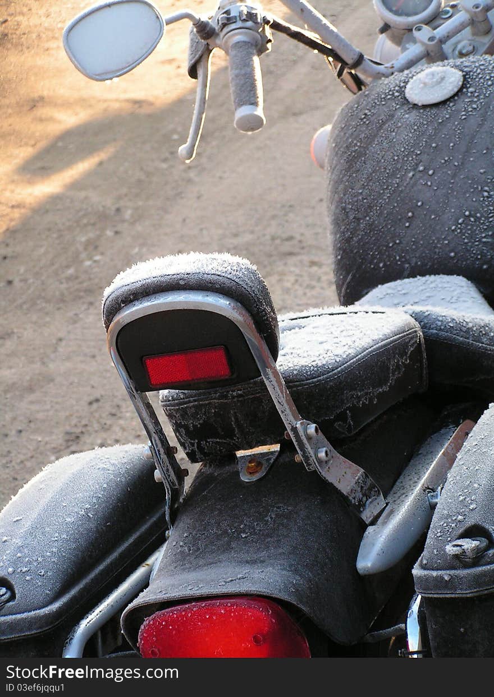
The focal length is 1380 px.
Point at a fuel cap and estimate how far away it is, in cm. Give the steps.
Location: (434, 85)
Opposite edges: (405, 95), (462, 74)
Apparent size = √((462 - 405)² + (95 - 74)²) = 61 px
Actual size ≈ 7.1 cm
Depth = focal length · actual size / apparent size = 1380 · 7.1 / 61 = 160.6 cm
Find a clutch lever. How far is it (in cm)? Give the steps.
Location: (198, 107)
Opposite edges: (187, 161), (209, 47)
Apparent size = √((209 - 187)² + (161 - 47)²) = 116 px
Actual size ≈ 13.2 cm
Depth = focal length · actual size / apparent size = 1380 · 13.2 / 116 = 157.0 cm
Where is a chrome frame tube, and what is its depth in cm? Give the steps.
Location: (109, 608)
Opposite edges: (62, 656), (164, 547)
Apparent size = √((164 - 62)² + (656 - 547)²) = 149 px
Actual size ≈ 14.4 cm
Depth = focal length · actual size / apparent size = 1380 · 14.4 / 149 = 133.4 cm
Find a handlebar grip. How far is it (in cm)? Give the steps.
Location: (246, 86)
Opposite edges: (241, 40), (250, 132)
Apparent size = √((250 - 241)² + (132 - 40)²) = 92 px
Actual size ≈ 10.0 cm
Depth = focal length · actual size / apparent size = 1380 · 10.0 / 92 = 150.0 cm
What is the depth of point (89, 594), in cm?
133.4
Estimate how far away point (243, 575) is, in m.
1.17
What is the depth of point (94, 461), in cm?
146.6
